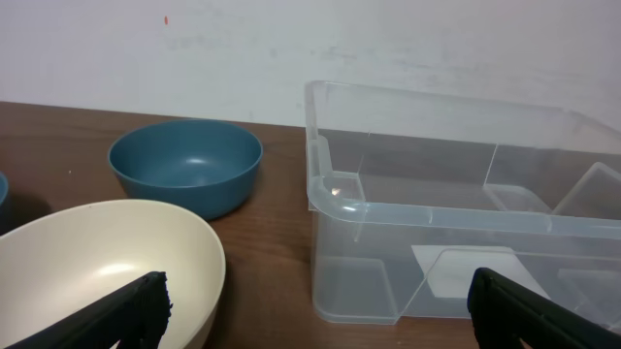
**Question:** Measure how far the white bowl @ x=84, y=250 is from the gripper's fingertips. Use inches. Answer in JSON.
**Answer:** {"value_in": 10.4}

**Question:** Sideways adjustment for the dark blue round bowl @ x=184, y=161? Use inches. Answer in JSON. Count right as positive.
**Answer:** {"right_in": -6.9}

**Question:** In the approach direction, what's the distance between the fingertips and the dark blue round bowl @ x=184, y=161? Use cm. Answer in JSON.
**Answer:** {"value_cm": 32.5}

